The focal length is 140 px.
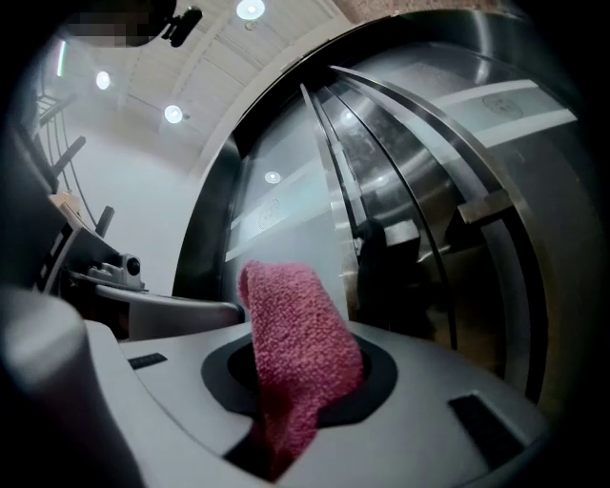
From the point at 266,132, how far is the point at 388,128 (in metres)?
1.036

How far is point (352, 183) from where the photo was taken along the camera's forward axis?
31.0 cm

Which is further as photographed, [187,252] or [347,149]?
[187,252]

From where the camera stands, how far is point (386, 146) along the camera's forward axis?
0.276 m

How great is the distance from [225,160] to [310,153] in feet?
2.907

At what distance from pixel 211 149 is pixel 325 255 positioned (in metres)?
4.779

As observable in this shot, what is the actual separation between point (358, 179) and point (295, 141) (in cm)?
46.8

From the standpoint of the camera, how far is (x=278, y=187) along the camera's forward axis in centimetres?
54.7

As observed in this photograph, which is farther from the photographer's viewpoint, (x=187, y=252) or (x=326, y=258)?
(x=187, y=252)

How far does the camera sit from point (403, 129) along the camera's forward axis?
0.838 feet

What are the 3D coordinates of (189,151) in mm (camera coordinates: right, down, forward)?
(-3485, -2807, 3184)

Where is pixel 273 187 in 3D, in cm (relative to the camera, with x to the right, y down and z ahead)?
(-13.4, -24.1, 57.9)

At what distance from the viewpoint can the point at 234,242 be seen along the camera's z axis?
2.207ft

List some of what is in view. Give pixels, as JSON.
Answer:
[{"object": "pink cloth", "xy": [296, 352]}]

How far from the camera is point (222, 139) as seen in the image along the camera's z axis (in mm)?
2935

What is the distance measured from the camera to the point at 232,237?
0.712 m

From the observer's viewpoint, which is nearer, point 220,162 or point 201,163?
point 220,162

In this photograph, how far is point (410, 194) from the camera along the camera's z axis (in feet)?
0.722
